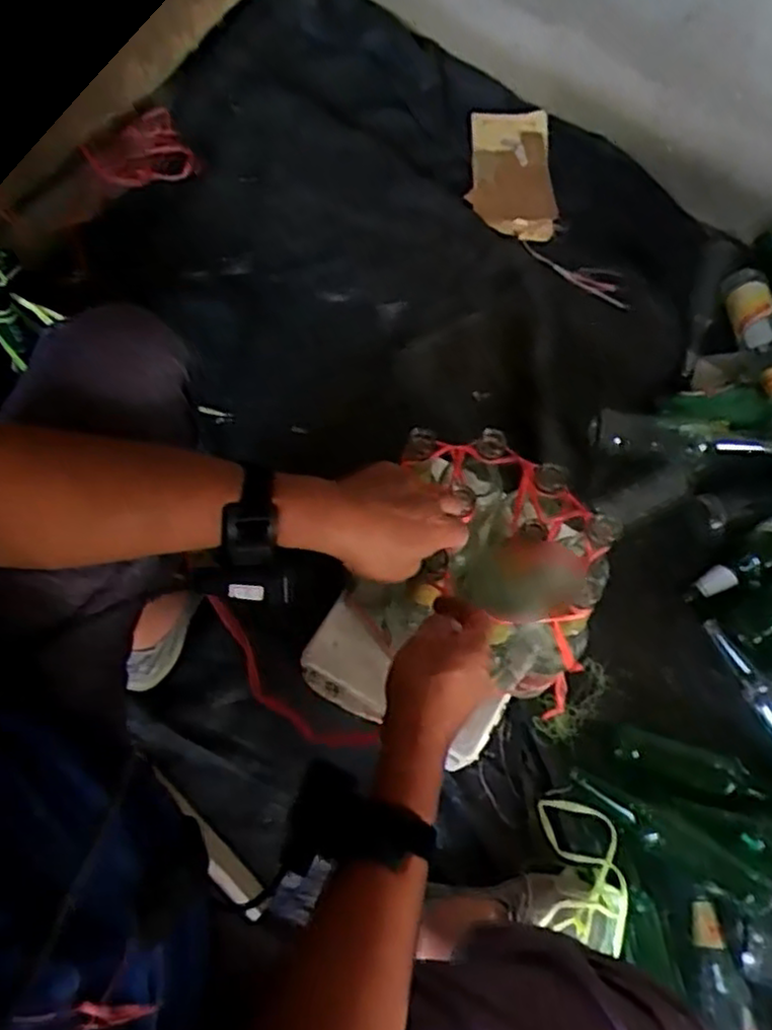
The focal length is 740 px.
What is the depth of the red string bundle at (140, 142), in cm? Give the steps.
Opposite edges: (100, 179), (178, 134)
Actual span ≈ 13.6 cm
Span in the image = √((178 - 100)² + (179 - 134)²) = 90 px
Distance from the camera = focal length × actual span / span in the image = 740 × 13.6 / 90 = 111.8 cm
